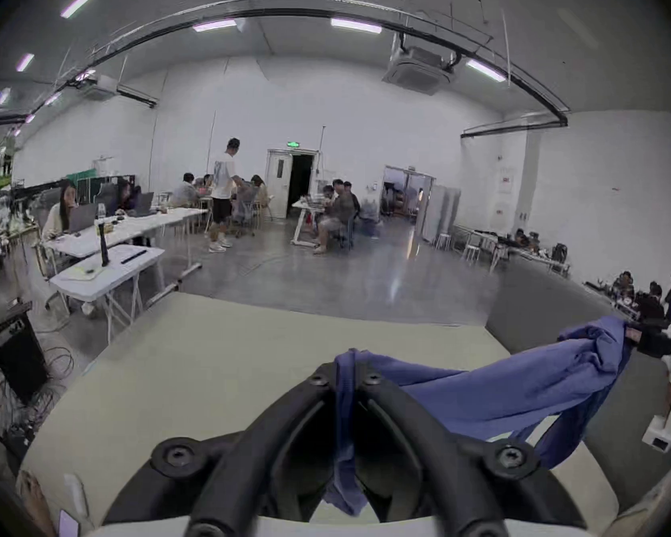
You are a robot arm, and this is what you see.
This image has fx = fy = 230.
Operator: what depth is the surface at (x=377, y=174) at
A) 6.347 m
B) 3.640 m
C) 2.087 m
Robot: A
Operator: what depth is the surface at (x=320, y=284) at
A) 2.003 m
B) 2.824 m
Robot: B
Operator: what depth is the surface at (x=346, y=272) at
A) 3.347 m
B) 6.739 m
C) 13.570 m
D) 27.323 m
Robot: A
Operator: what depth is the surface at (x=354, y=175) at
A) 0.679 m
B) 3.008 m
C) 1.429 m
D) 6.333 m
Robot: D
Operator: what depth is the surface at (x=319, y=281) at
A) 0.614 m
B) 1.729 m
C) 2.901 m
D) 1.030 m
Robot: C
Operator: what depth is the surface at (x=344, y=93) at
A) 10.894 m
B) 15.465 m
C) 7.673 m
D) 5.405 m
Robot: D
